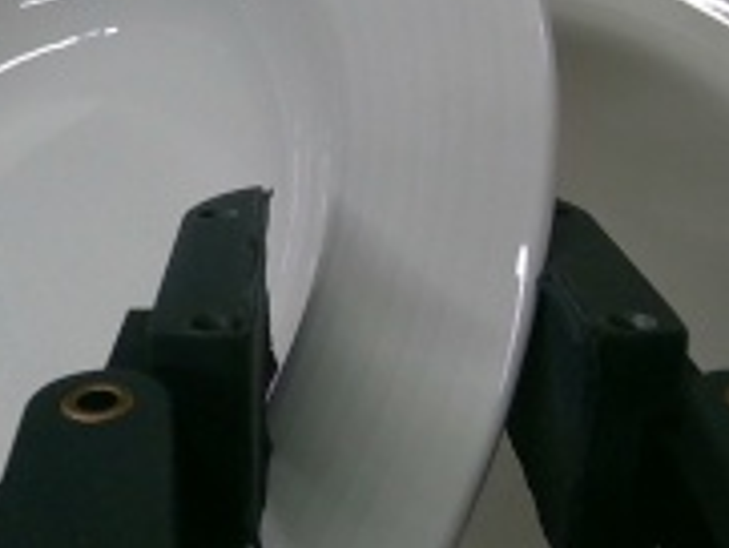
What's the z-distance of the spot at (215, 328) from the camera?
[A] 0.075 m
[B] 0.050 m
A
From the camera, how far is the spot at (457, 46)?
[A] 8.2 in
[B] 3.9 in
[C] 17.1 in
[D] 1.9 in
B
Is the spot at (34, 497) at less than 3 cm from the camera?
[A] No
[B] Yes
A
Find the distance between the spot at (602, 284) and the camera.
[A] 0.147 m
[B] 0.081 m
B
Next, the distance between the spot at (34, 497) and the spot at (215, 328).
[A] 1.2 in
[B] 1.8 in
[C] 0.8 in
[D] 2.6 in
C
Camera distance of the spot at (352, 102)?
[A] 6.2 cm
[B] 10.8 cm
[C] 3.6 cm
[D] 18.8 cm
B
